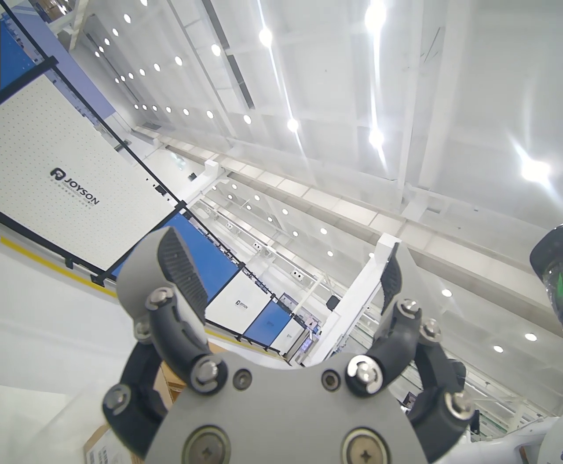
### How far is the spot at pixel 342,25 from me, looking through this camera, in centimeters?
~610.9 cm.

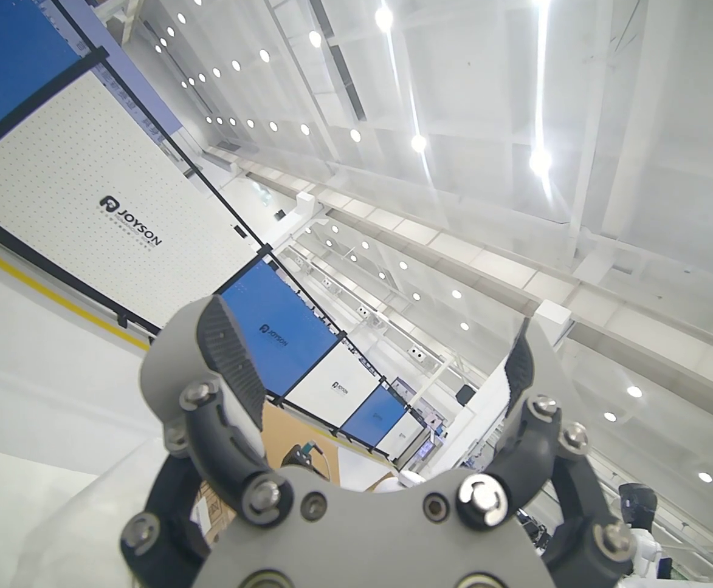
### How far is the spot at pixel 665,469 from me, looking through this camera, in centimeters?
~746.4 cm.

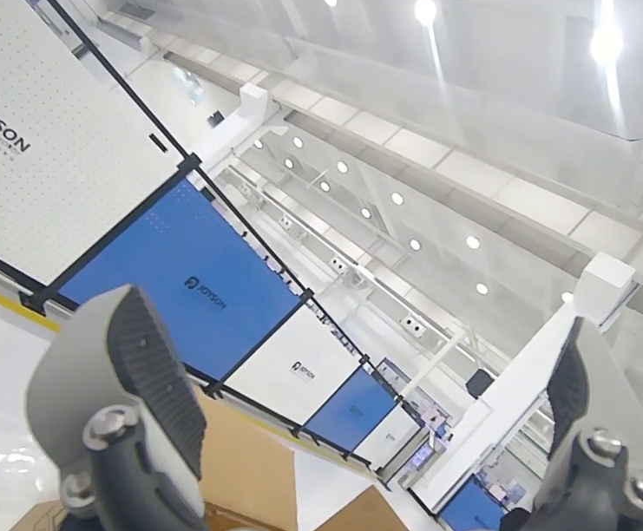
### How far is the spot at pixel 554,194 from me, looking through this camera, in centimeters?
~859.4 cm.

